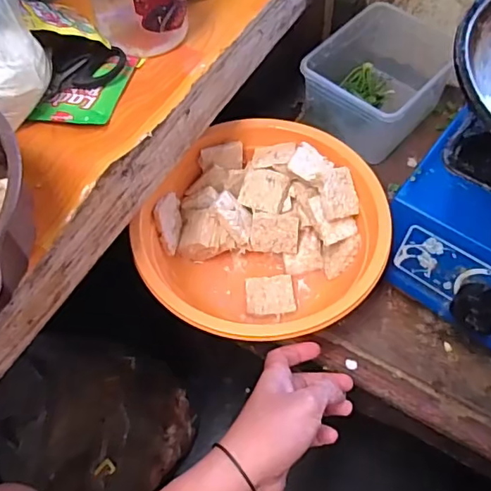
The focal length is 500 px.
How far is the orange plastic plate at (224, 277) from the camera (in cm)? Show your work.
Edge pixels: (129, 230), (391, 230)
Actual size ~ 30.2 cm
Apparent size = 391 - 129 = 262 px
Depth = focal length * actual size / apparent size = 500 * 30.2 / 262 = 57.6 cm
